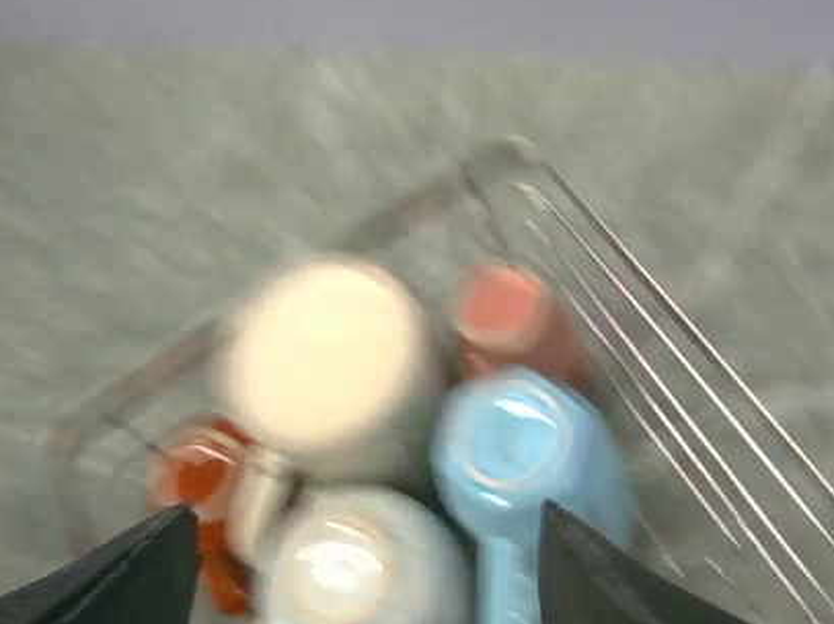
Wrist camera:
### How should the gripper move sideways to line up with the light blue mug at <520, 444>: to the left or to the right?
Right

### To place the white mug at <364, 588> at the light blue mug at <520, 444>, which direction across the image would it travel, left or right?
Right

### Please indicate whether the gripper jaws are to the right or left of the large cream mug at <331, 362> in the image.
Right

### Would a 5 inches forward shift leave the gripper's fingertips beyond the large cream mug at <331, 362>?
No

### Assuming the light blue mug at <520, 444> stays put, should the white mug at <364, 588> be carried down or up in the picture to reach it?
Up

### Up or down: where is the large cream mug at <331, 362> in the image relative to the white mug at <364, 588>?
Up

